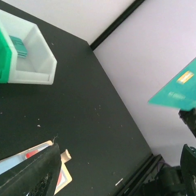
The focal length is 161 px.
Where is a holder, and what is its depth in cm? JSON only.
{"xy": [64, 156], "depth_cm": 36.2}
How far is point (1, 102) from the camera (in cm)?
33.7
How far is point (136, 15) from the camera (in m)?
0.86
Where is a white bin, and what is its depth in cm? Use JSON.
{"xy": [34, 66], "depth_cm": 46.0}
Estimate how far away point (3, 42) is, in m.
0.33
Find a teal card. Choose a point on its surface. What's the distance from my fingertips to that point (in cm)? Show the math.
Where the fingertips would meet: at (121, 154), depth ≈ 9.6 cm
Teal card: at (18, 45), depth ≈ 44.3 cm
Forward = object depth - fingertip depth = 44.3 - 9.6 = 34.7 cm
Right of the fingertips ≈ -28.4 cm
Down from the fingertips ≈ -18.3 cm
Straight-line distance = sqrt(forward^2 + right^2 + down^2) = sqrt(34.7^2 + (-28.4)^2 + (-18.3)^2) = 48.4 cm
